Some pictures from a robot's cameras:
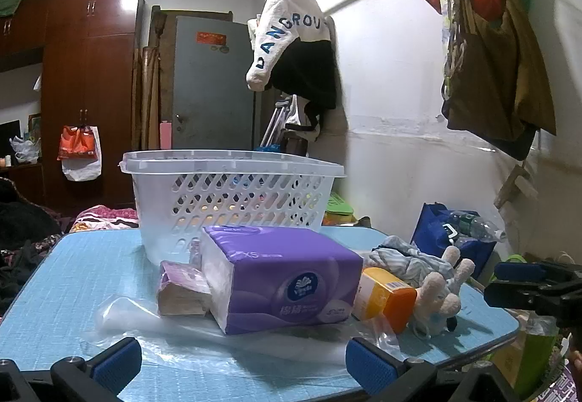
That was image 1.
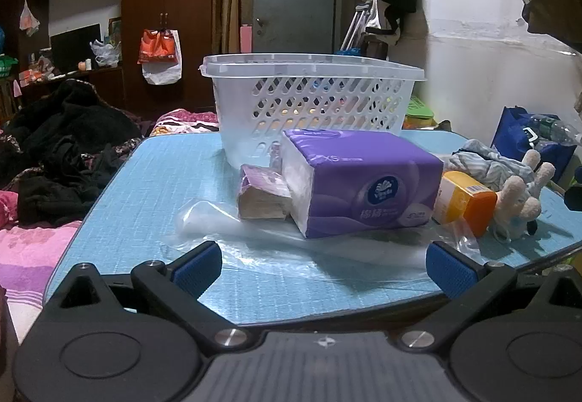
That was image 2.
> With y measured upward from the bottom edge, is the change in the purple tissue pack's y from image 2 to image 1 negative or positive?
negative
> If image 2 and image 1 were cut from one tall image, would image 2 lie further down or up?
down
